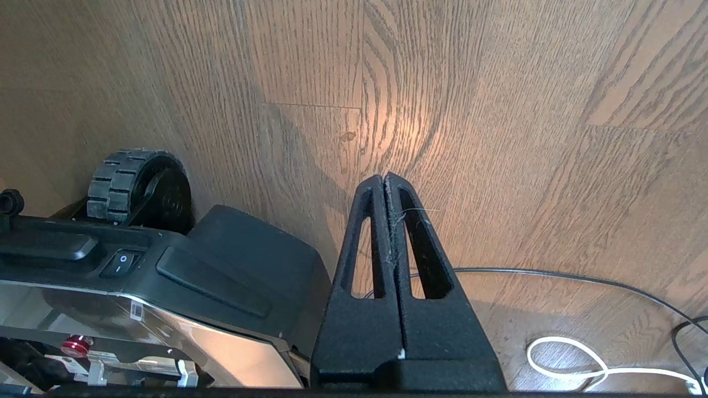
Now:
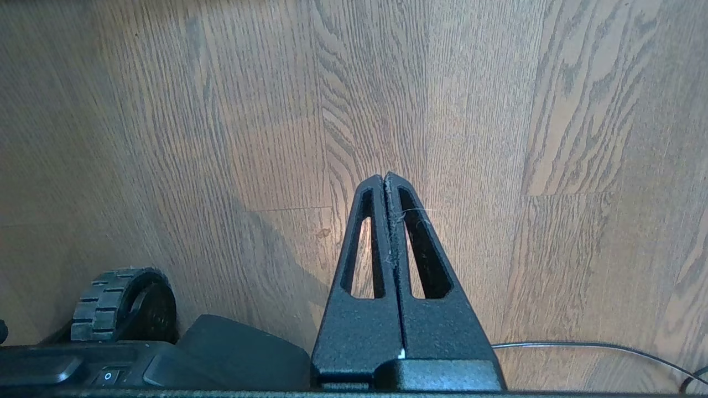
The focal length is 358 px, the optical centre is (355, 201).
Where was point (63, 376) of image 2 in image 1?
[80, 254]
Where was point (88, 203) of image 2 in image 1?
[93, 72]
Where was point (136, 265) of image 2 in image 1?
[149, 146]
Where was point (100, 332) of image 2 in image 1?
[115, 212]
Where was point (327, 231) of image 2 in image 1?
[352, 135]
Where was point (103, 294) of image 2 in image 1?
[115, 175]
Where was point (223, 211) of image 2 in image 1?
[240, 100]
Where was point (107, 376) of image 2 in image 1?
[123, 258]
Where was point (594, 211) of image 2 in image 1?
[658, 151]
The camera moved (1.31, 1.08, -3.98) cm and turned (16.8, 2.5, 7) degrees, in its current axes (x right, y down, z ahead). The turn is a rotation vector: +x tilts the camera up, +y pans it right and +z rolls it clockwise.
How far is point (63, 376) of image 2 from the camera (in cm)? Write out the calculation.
Same point in image 1: (80, 254)
Lens distortion: small
With the camera's turn undone = (80, 254) rotated by (-16.8, -2.5, -7) degrees = (38, 415)
Disparity in y = 415 − 376 = 39 px
Pixels from centre = 415 − 201 = 214 px
Depth = (focal length × move down − pixels from centre × move ahead) / disparity = (358 × 1.08 − 214 × (-3.98)) / 39 = (386.64 − (-851.72)) / 39 = 1238.36 / 39 = 31.8 cm
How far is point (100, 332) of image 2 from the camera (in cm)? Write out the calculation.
Same point in image 1: (115, 212)
Lens distortion: small
With the camera's turn undone = (115, 212) rotated by (-16.8, -2.5, -7) degrees = (84, 357)
Disparity in y = 357 − 332 = 25 px
Pixels from centre = 357 − 201 = 156 px
Depth = (focal length × move down − pixels from centre × move ahead) / disparity = (358 × 1.08 − 156 × (-3.98)) / 25 = (386.64 − (-620.88)) / 25 = 1007.52 / 25 = 40.3 cm
